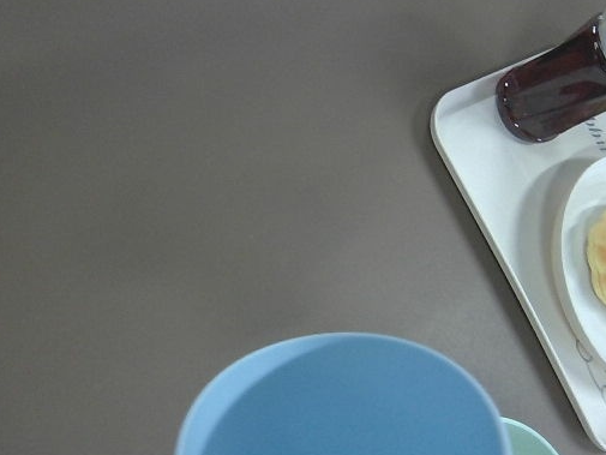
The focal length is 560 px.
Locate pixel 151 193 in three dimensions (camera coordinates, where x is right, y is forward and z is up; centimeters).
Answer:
(-9.0, 33.3, 2.0)

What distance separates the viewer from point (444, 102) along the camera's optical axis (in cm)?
42.7

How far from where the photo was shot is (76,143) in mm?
324

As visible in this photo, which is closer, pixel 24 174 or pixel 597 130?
pixel 24 174

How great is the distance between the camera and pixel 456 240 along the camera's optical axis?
1.342ft

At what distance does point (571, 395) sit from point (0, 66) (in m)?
0.433

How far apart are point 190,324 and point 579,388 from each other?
0.296 meters

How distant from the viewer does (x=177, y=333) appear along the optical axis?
12.56 inches

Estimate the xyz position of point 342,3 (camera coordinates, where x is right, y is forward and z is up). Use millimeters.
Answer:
(30, 423, 169)

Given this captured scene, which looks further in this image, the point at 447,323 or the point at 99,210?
the point at 447,323

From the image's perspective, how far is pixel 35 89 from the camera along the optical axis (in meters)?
0.323

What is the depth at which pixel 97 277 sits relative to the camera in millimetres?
310

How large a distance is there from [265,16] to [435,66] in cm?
14.0

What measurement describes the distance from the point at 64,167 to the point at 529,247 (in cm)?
33.5

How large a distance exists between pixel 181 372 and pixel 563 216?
298mm

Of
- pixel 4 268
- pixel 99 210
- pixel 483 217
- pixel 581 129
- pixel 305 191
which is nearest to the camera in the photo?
pixel 4 268

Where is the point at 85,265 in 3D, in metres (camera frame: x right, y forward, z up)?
(-0.121, 0.310, -0.021)

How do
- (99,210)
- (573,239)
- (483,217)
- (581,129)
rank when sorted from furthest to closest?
(581,129) > (573,239) > (483,217) > (99,210)

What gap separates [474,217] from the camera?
16.36 inches

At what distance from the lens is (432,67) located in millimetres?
440

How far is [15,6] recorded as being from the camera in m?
0.331

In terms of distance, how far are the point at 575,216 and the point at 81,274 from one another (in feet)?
1.231
